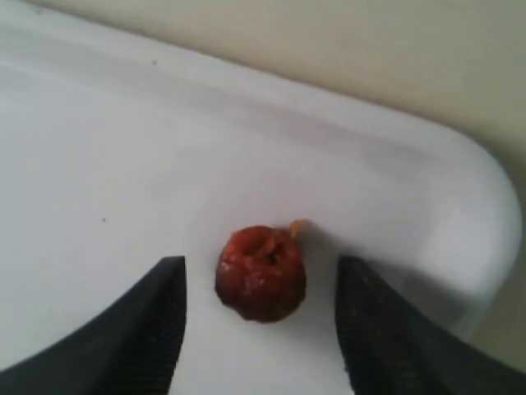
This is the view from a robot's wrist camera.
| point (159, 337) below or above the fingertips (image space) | below |
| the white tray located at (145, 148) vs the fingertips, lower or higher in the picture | higher |
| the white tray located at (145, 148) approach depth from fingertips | 17 mm |
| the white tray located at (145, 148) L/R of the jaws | left |
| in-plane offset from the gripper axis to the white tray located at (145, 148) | left by 37 mm, then up by 38 mm |
